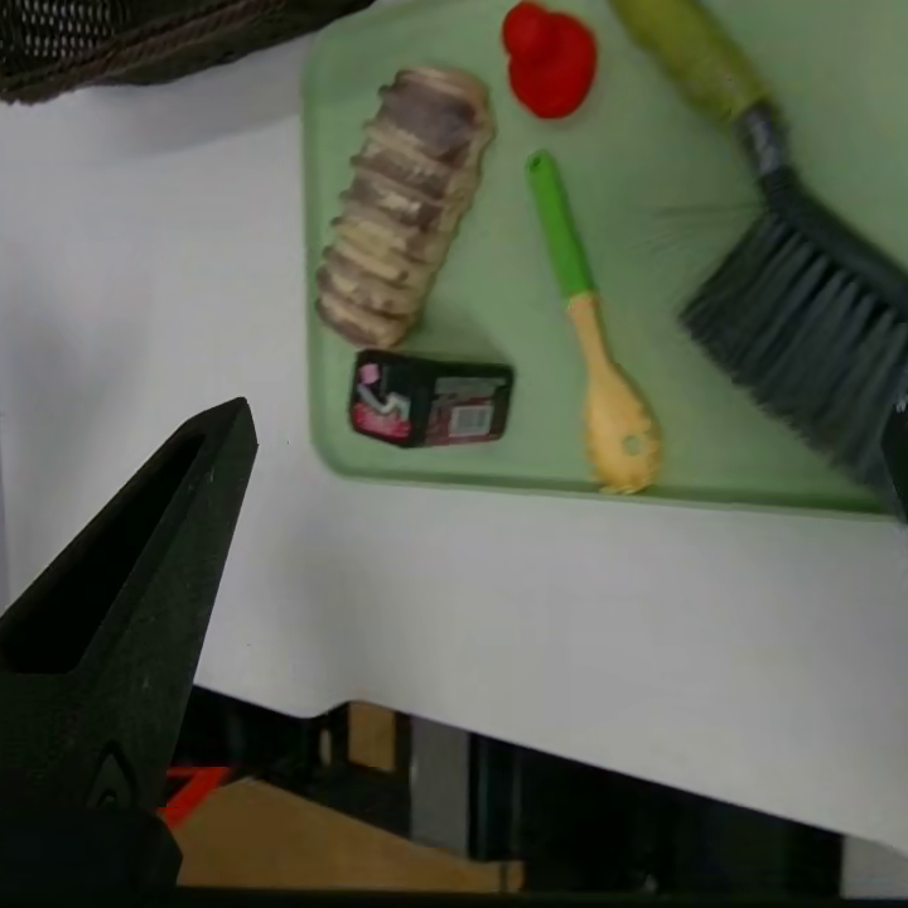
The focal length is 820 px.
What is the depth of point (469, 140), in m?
0.415
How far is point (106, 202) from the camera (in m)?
0.640
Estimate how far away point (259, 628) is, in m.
0.569
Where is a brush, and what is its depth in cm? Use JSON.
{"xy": [817, 323], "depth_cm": 31.1}
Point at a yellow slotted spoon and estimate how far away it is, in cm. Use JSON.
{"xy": [621, 433], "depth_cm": 39.3}
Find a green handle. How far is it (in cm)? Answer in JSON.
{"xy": [570, 266], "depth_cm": 40.2}
